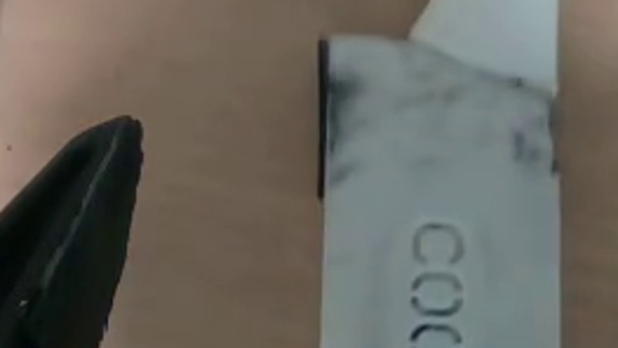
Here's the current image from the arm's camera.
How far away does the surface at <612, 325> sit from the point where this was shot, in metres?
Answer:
0.165
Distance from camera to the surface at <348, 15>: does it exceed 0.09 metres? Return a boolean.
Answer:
True
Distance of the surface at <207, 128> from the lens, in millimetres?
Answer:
173
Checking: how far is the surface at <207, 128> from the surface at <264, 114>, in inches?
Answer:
0.5
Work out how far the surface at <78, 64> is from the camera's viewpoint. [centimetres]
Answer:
17.3
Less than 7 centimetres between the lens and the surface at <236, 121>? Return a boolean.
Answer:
False
